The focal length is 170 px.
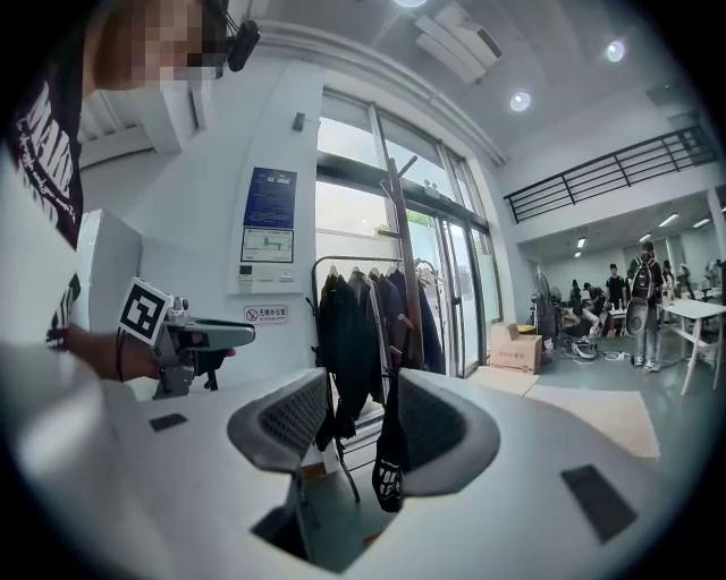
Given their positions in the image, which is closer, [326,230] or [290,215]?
[290,215]

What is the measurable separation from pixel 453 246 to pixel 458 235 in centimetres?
46.3

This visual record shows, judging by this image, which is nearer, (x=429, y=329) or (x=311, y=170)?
(x=429, y=329)

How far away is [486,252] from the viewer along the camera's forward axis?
9.672ft

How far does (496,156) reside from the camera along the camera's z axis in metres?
3.21

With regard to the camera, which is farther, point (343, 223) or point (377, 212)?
point (377, 212)

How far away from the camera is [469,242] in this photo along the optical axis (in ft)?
8.38

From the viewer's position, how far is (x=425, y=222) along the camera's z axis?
2124 mm

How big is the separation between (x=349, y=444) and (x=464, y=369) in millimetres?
1780

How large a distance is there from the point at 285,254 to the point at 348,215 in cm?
90.1

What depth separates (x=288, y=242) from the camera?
3.136ft

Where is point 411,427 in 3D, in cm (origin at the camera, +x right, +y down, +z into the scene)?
(2.7, 7.9, 7.9)

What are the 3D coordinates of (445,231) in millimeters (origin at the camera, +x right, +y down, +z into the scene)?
(1171, -802, 2226)

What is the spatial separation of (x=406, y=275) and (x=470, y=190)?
4.20 meters

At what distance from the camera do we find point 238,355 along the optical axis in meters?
0.78

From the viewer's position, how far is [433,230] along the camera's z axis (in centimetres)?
217.9

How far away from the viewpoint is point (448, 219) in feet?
7.69

